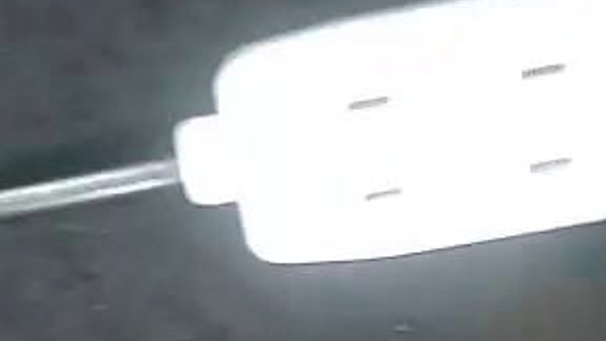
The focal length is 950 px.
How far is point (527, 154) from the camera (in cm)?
12.2
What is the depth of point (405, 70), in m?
0.119
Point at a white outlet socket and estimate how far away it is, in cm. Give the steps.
Position in the image: (415, 123)
Opposite edges: (383, 11), (426, 252)
Span in pixels = sqrt((426 - 383)**2 + (252 - 11)**2) = 245 px
Physical span ~ 3.1 cm
Depth = focal length * physical span / span in pixels = 950 * 3.1 / 245 = 12.0 cm
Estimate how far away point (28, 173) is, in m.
0.147
